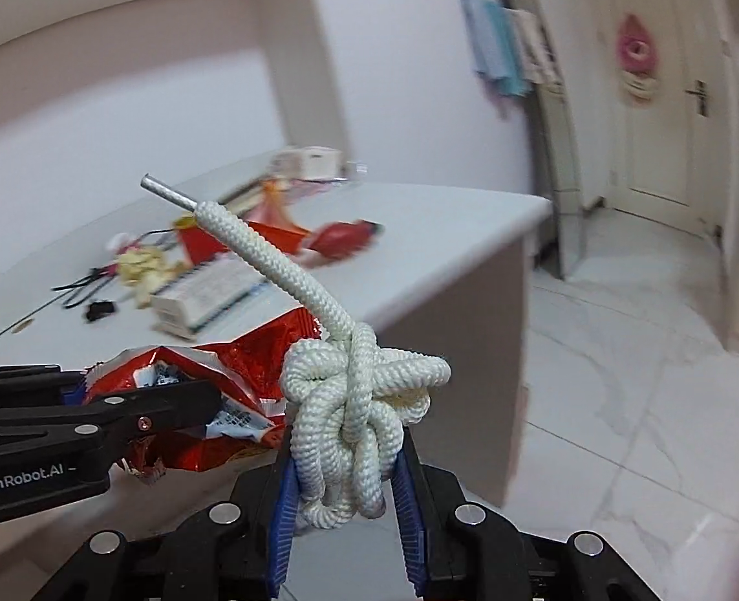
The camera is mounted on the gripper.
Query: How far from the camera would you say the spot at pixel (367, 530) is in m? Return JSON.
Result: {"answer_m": 0.854}
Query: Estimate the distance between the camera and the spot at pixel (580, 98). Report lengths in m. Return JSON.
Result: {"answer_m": 2.103}
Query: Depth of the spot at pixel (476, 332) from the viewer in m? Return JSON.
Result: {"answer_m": 0.680}
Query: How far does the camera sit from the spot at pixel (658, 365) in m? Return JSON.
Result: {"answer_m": 1.155}
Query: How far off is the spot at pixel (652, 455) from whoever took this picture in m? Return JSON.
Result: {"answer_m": 0.849}
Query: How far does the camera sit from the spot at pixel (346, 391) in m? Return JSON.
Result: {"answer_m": 0.111}
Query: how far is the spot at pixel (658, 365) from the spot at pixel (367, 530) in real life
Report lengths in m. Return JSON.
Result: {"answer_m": 1.149}
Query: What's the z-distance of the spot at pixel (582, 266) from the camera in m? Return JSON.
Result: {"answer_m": 1.889}
